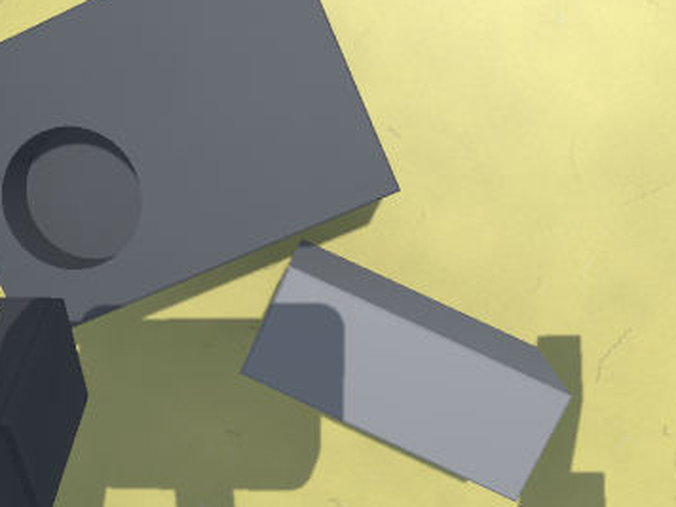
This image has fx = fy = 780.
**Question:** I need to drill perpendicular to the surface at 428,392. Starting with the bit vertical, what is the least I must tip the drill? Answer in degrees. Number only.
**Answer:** 0

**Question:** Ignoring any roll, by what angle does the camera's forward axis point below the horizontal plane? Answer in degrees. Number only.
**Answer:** 79

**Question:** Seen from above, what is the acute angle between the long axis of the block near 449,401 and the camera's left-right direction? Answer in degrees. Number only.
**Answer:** 25

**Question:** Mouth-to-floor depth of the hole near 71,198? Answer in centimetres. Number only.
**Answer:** 1.3

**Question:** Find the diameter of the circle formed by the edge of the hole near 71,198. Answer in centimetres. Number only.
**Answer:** 3.1

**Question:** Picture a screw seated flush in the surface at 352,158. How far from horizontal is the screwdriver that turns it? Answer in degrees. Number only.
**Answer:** 90

